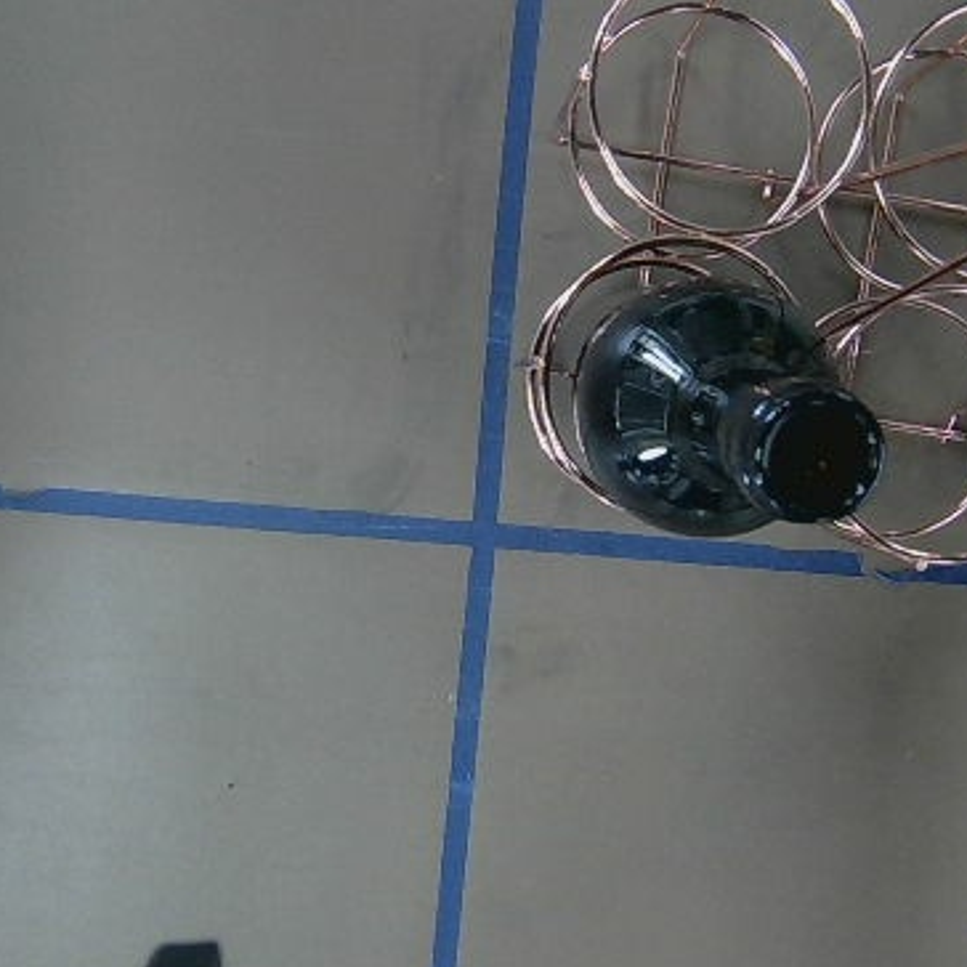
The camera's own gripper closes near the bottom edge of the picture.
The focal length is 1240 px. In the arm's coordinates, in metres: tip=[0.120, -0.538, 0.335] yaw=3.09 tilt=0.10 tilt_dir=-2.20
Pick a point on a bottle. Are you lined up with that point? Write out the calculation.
Bottle: pixel (792, 452)
Where the gripper would land: (495, 638)
Error right in the image ≈ 0.049 m
Error up in the image ≈ 0.067 m
Image right, in the arm's axes = (cos(yaw), sin(yaw)) = (cos(3.09), sin(3.09)) = (-0.999, 0.052)
Image up, in the arm's axes = (-sin(yaw), cos(yaw)) = (-0.052, -0.999)
Move = error right × image right + error up × image up = 0.049 × (-0.999, 0.052) + 0.067 × (-0.052, -0.999) = (-0.052, -0.064) m
Goal = tip + move = (0.120, -0.538) + (-0.052, -0.064) = (0.068, -0.602) m
Distance to move = √((-0.052)² + (-0.064)²) = 0.082 m
Lined up (within 0.02 m)? 0.082 ≥ 0.02, so no
